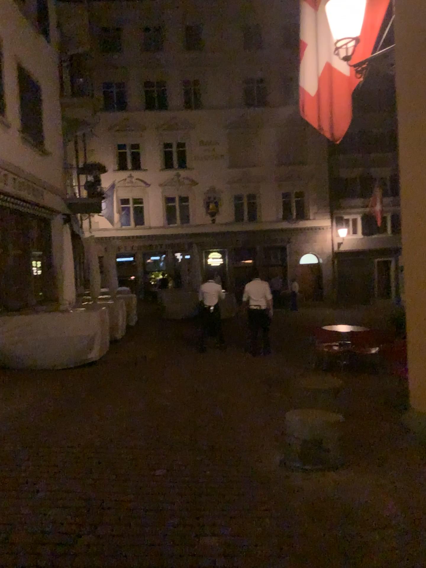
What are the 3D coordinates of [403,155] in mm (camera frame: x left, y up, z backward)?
(-1786, 1140, -4387)

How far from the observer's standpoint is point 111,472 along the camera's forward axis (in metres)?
3.71

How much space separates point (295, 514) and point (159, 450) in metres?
1.51

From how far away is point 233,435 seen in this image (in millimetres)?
4602

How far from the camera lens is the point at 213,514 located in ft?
10.2

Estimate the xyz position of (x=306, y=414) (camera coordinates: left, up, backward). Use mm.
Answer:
(-812, -1184, -4066)

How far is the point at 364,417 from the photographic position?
476 cm

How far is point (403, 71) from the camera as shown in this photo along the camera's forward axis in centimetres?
423

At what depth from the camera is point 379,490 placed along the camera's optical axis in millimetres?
3326

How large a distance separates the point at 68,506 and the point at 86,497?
0.15m

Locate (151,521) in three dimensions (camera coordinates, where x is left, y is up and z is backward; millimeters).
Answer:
(392, -1560, -3016)

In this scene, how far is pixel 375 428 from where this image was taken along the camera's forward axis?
14.7ft

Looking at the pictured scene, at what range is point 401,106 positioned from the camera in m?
4.34

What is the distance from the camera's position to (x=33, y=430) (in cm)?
468
